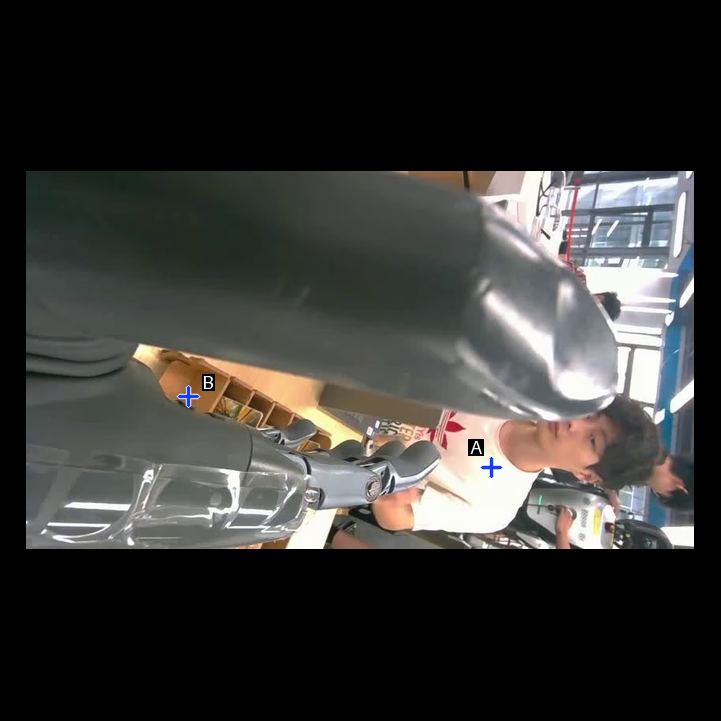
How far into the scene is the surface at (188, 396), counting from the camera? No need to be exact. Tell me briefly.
About 344 millimeters from the camera.

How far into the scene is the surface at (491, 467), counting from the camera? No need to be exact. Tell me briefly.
Roughly 890 millimeters from the viewpoint.

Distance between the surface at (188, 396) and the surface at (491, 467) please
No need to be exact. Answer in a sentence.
They're about 793 millimeters apart.

